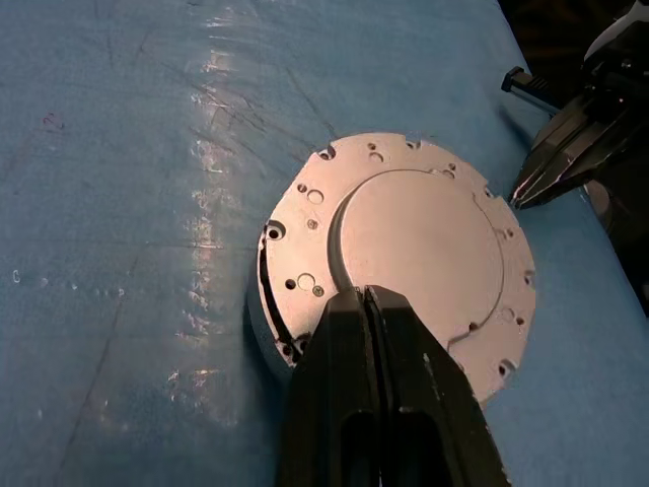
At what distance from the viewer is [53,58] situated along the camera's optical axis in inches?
6.05

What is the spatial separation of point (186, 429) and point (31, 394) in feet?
0.144

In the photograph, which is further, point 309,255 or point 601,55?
point 601,55

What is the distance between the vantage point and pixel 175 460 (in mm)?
116

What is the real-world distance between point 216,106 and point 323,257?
0.098 metres

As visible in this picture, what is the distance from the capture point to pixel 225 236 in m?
0.148

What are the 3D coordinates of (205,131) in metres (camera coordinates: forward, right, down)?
(0.163, -0.050, -0.048)

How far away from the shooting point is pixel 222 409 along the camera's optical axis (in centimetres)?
12.5

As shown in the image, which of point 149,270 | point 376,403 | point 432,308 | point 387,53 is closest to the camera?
point 376,403

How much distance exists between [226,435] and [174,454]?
1.5cm

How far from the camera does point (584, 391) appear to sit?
0.172m

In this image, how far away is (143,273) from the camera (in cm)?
13.3

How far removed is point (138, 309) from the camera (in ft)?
0.421

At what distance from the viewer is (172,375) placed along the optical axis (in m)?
0.124

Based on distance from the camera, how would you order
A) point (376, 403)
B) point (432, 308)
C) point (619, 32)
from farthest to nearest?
1. point (619, 32)
2. point (432, 308)
3. point (376, 403)

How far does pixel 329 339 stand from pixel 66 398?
8.9cm

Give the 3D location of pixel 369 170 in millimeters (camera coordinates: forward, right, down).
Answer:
(131, 14, -26)

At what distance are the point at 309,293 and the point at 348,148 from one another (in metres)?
0.055

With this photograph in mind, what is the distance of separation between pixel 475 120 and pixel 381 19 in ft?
0.273

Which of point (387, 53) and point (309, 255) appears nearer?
point (309, 255)

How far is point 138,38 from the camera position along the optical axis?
0.560 feet

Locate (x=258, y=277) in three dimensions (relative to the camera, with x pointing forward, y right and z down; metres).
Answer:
(0.109, -0.019, 0.008)
